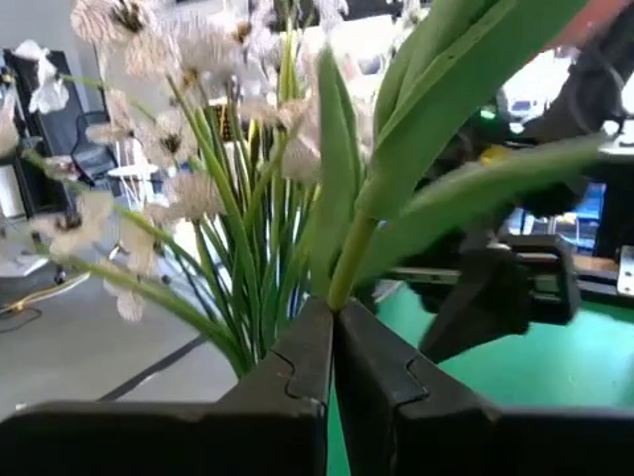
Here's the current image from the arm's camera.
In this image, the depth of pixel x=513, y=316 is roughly 26 cm.
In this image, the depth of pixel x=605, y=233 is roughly 89 cm.
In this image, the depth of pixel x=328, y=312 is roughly 9 cm.
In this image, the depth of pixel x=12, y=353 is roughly 210 cm.
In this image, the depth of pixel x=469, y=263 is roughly 27 cm.
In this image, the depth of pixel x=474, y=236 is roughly 29 cm.
